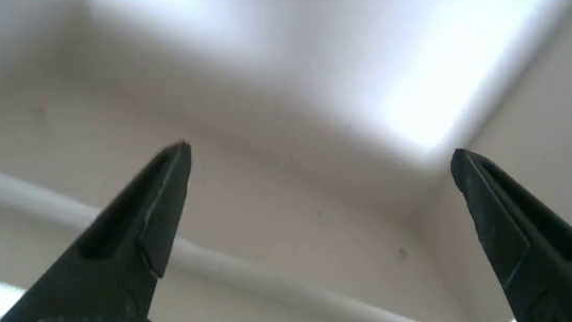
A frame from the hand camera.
point (329, 149) z-depth (centimetres): 31
point (329, 149) / point (477, 18) distance (centimetres): 16
depth at point (477, 18) (centimetres): 26
